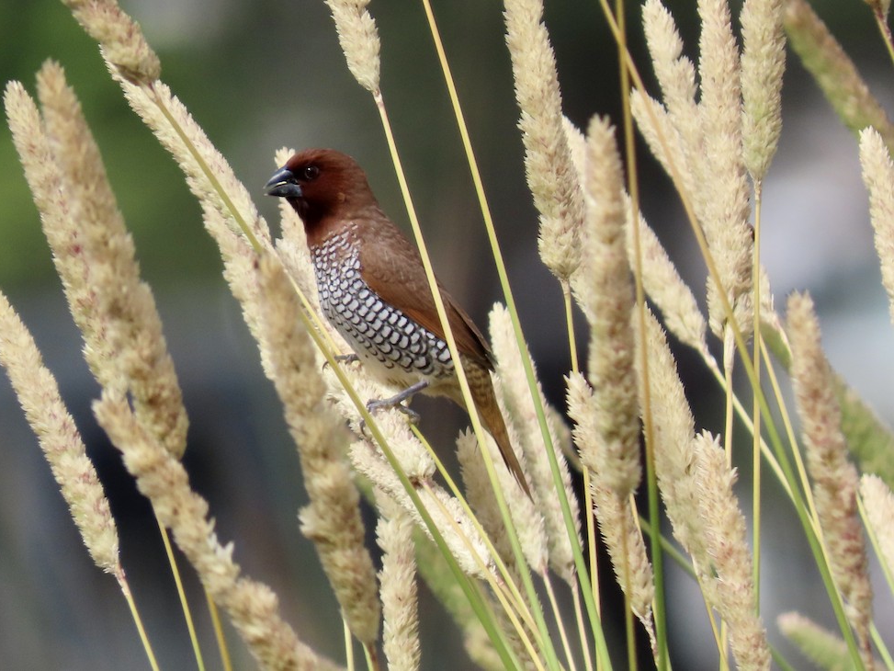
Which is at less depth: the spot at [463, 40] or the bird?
bird
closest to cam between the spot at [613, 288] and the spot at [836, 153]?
spot at [613, 288]
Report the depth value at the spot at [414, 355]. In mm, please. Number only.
407
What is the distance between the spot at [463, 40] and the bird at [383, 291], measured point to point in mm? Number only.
150
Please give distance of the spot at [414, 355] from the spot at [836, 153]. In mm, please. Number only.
196
